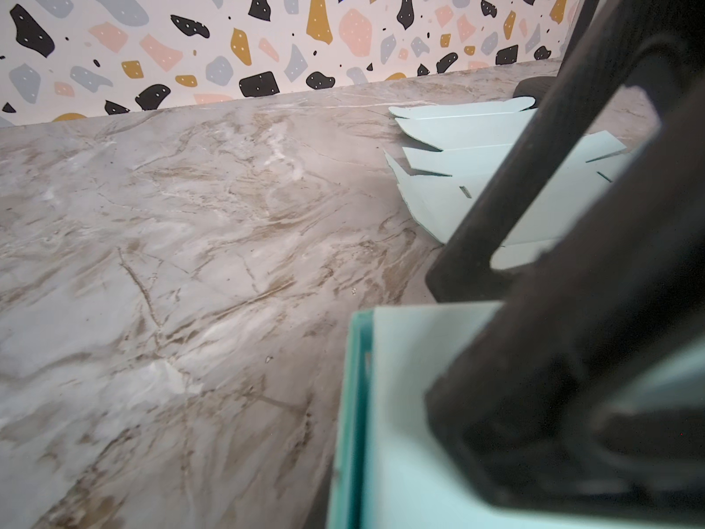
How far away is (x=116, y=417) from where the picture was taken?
0.483 ft

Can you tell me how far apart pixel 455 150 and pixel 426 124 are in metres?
0.070

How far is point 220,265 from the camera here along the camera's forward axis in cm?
21.6

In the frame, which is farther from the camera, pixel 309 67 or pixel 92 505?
pixel 309 67

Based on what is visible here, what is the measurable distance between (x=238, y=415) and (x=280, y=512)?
0.148ft

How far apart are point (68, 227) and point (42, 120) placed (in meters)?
0.296

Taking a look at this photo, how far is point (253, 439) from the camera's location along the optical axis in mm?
136

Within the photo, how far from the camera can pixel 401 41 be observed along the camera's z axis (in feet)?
1.733

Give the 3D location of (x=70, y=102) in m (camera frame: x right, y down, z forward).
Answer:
(-0.370, -0.200, 0.432)

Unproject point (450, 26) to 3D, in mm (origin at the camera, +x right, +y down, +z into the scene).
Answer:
(180, -399, 543)

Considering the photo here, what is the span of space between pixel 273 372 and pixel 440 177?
0.221 meters

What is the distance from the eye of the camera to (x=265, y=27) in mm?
457

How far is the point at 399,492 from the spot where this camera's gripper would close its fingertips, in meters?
0.053

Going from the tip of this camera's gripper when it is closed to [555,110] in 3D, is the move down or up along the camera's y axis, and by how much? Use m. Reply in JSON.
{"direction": "up", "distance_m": 0.083}

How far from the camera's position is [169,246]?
0.233 metres

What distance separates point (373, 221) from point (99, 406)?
195mm

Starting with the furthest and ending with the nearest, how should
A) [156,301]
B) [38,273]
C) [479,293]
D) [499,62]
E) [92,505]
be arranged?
[499,62], [38,273], [156,301], [92,505], [479,293]

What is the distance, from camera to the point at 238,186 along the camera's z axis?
0.948 ft

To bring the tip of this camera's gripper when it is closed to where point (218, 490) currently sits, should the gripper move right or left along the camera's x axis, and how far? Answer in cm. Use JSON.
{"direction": "left", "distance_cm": 6.1}

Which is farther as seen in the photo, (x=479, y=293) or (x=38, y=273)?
(x=38, y=273)

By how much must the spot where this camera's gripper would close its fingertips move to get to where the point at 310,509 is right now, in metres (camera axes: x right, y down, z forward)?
(-0.022, 0.037, 0.025)

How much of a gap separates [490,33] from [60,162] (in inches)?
27.20

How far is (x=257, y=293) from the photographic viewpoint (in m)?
0.197

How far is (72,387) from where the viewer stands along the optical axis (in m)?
0.159

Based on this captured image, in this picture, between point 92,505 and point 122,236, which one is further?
point 122,236

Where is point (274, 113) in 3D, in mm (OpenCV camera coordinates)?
(-103, -188, 417)

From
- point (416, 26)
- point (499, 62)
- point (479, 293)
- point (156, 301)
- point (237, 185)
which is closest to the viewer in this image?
point (479, 293)
